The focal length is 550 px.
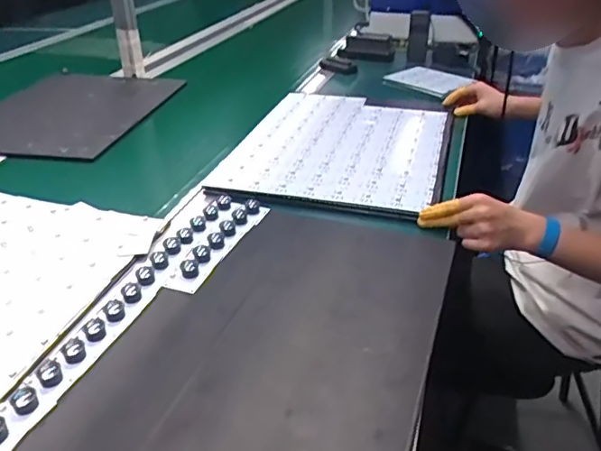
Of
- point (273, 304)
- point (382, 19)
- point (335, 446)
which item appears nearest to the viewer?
point (335, 446)

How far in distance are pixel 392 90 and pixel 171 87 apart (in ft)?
1.793

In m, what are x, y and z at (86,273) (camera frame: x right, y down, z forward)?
(-0.263, 0.059, 0.680)

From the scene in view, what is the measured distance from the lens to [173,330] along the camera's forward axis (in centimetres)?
59.8

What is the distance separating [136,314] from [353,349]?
24.8 cm

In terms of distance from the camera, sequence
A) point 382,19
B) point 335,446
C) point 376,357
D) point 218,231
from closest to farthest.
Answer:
1. point 335,446
2. point 376,357
3. point 218,231
4. point 382,19

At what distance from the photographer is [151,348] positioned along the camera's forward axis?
0.572 m

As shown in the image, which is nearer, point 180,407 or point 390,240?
point 180,407

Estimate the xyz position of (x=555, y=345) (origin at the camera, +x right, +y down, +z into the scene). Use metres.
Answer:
(0.405, 0.190, 0.882)

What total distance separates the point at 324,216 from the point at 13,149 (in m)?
0.642

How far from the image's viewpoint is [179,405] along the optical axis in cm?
50.5

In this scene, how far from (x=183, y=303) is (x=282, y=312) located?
11.7 centimetres

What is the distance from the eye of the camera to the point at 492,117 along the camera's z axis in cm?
118.8

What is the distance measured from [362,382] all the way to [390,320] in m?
0.096

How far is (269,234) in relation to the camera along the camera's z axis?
2.492 ft

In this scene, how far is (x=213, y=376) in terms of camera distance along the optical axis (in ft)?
1.756

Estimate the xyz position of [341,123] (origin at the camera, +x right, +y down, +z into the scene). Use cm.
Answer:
(8.0, -20.0, 108.1)

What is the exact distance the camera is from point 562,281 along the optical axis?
0.828 meters

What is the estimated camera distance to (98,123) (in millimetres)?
1132

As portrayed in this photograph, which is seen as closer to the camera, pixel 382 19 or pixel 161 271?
pixel 161 271

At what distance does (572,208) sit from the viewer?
2.821ft

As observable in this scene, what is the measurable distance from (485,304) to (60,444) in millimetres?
655

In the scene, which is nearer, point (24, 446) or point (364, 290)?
point (24, 446)
